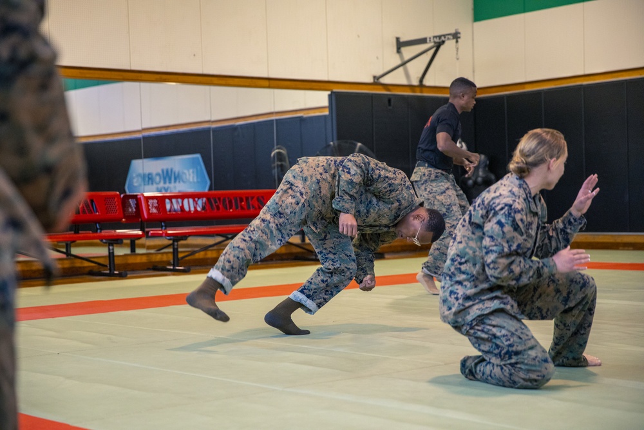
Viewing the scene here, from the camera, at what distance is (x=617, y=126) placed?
35.5ft

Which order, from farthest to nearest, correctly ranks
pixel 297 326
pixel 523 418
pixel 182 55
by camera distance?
pixel 182 55 > pixel 297 326 > pixel 523 418

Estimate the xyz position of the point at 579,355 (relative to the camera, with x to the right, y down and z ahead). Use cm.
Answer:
(106, 58, 325)

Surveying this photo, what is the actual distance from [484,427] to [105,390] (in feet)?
4.88

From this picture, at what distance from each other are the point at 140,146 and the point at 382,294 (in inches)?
163

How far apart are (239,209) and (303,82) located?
2.26 m

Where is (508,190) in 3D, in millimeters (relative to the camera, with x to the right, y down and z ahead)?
(676, -89, 2848)

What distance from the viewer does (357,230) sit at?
13.6ft

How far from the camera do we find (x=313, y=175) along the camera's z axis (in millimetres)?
4145

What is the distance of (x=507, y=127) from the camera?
12.0m

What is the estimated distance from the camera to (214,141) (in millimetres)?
9742

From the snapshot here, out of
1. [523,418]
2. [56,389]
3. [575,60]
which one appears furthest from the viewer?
[575,60]

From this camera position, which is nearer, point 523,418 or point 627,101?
point 523,418

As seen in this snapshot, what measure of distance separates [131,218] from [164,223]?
40 cm

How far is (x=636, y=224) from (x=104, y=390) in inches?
363

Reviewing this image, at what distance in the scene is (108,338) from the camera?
14.3ft

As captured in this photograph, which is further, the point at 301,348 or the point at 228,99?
the point at 228,99

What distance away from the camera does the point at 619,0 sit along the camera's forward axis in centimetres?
1076

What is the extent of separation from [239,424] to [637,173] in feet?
30.9

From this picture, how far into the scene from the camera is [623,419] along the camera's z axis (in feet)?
8.00

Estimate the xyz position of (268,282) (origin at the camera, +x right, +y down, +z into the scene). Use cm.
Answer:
(-50, 63, 742)

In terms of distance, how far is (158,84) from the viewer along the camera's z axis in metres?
9.27

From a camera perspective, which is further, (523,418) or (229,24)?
(229,24)
